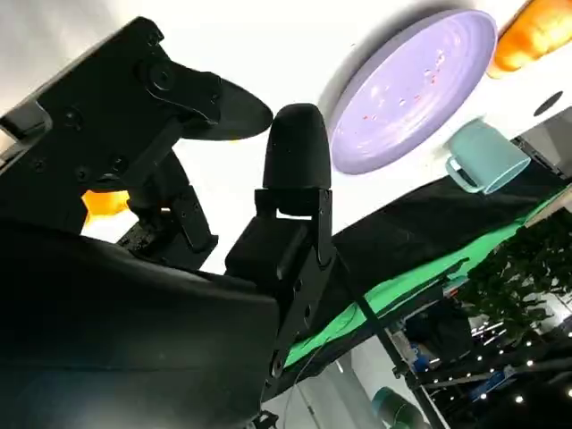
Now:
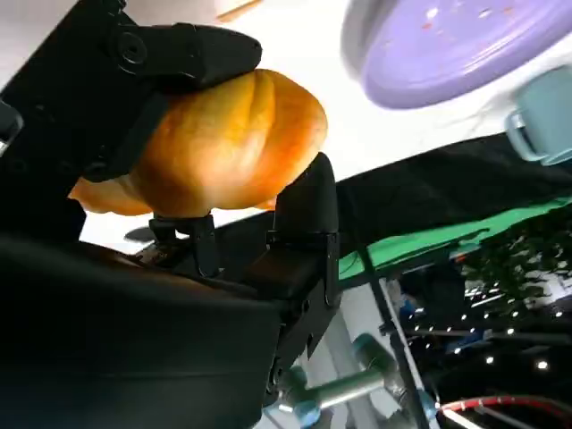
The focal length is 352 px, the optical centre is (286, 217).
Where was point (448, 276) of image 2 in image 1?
[450, 318]
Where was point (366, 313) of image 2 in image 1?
[379, 369]
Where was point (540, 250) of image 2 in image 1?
[530, 272]
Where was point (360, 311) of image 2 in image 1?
[373, 367]
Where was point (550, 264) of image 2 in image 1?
[543, 284]
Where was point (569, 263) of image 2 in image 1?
[560, 279]
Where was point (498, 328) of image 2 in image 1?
[516, 362]
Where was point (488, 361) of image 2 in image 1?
[517, 400]
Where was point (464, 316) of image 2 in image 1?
[479, 357]
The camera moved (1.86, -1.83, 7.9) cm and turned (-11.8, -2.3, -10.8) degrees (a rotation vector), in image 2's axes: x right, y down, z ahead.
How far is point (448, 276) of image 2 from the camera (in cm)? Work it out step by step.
In image 1: (450, 318)
Lens distortion: small
Without the rotation = (450, 318) rotated by (11.8, 2.3, 10.8) degrees = (445, 273)
Disparity in x = 445 - 448 = -3 px, too small to triangulate
Depth ≈ 296.6 cm
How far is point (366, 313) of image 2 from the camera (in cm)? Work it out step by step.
In image 1: (379, 369)
Lens distortion: small
Without the rotation = (379, 369) rotated by (11.8, 2.3, 10.8) degrees = (365, 305)
Disparity in y = 305 - 313 = -8 px, too small to triangulate
Depth ≈ 196.2 cm
